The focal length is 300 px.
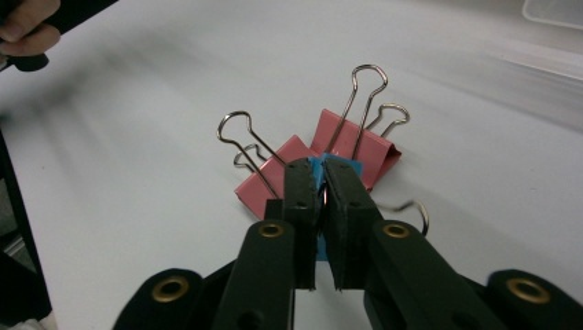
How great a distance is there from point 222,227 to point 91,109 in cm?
18.9

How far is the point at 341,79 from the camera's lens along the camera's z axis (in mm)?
193

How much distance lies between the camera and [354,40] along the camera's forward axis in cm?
21.2

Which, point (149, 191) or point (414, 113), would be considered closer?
point (414, 113)

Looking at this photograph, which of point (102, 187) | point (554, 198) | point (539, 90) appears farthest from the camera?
point (102, 187)

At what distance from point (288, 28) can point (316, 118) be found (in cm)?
10.8

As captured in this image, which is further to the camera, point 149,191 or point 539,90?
point 149,191

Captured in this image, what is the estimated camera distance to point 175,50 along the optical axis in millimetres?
276

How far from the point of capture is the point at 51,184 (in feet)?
0.704

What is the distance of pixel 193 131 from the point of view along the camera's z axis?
0.205m

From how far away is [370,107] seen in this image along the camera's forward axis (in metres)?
0.174

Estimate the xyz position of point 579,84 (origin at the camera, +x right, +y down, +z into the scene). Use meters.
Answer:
(0.140, -0.039, 0.145)

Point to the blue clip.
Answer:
(356, 168)

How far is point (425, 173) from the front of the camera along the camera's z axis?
0.464ft

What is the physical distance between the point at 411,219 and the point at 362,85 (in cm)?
9.1

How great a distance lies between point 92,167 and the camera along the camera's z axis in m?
0.213

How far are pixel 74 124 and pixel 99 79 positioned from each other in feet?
0.192

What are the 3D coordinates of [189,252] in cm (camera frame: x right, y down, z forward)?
(-5.2, 4.5, 15.3)
